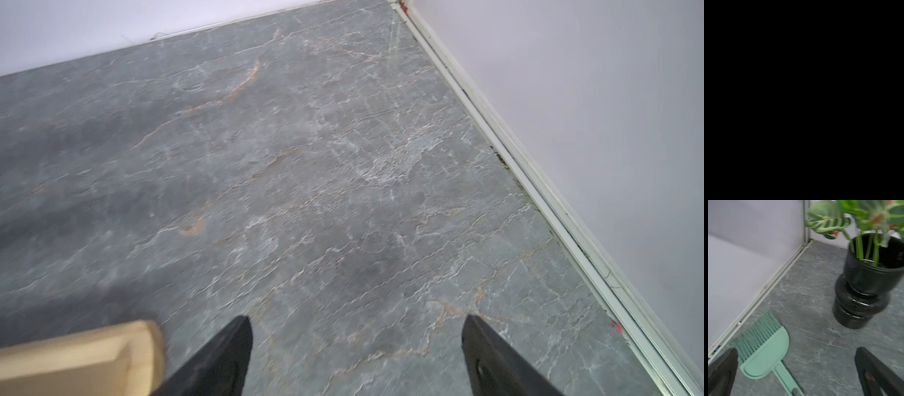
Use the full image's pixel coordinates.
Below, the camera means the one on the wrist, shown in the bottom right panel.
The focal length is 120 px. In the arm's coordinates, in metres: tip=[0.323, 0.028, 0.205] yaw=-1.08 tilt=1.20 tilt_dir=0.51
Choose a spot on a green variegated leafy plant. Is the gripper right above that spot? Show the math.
Green variegated leafy plant: at (900, 207)
Going straight down, the gripper lands at: (800, 383)
Gap right in the image ≈ 0.084 m
Gap up in the image ≈ 0.075 m
Image right, in the arm's axes = (cos(yaw), sin(yaw)) = (cos(-1.08), sin(-1.08)) = (0.471, -0.882)
Image up, in the arm's axes = (-sin(yaw), cos(yaw)) = (0.882, 0.471)
Move = gap right × image right + gap up × image up = 0.084 × (0.471, -0.882) + 0.075 × (0.882, 0.471) = (0.106, -0.039) m
Target = tip + move = (0.323, 0.028) + (0.106, -0.039) = (0.429, -0.011) m
Distance to move = √(0.106² + (-0.039)²) = 0.113 m
Lined up (within 0.02 m)? 0.113 ≥ 0.02, so no
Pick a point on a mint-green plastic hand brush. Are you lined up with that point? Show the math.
Mint-green plastic hand brush: at (767, 352)
Going straight down, the gripper lands at: (800, 383)
Gap right in the image ≈ -0.071 m
Gap up in the image ≈ 0.052 m
Image right, in the arm's axes = (cos(yaw), sin(yaw)) = (cos(-1.08), sin(-1.08)) = (0.471, -0.882)
Image up, in the arm's axes = (-sin(yaw), cos(yaw)) = (0.882, 0.471)
Move = gap right × image right + gap up × image up = -0.071 × (0.471, -0.882) + 0.052 × (0.882, 0.471) = (0.012, 0.087) m
Target = tip + move = (0.323, 0.028) + (0.012, 0.087) = (0.335, 0.115) m
Distance to move = √(0.012² + 0.087²) = 0.088 m
Lined up (within 0.02 m)? 0.088 ≥ 0.02, so no
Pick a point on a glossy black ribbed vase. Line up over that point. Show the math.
Glossy black ribbed vase: at (866, 291)
Going straight down, the gripper lands at: (800, 383)
Gap right in the image ≈ 0.123 m
Gap up in the image ≈ 0.108 m
Image right, in the arm's axes = (cos(yaw), sin(yaw)) = (cos(-1.08), sin(-1.08)) = (0.471, -0.882)
Image up, in the arm's axes = (-sin(yaw), cos(yaw)) = (0.882, 0.471)
Move = gap right × image right + gap up × image up = 0.123 × (0.471, -0.882) + 0.108 × (0.882, 0.471) = (0.153, -0.058) m
Target = tip + move = (0.323, 0.028) + (0.153, -0.058) = (0.476, -0.030) m
Distance to move = √(0.153² + (-0.058)²) = 0.164 m
Lined up before moving (within 0.02 m)? 0.164 ≥ 0.02, so no
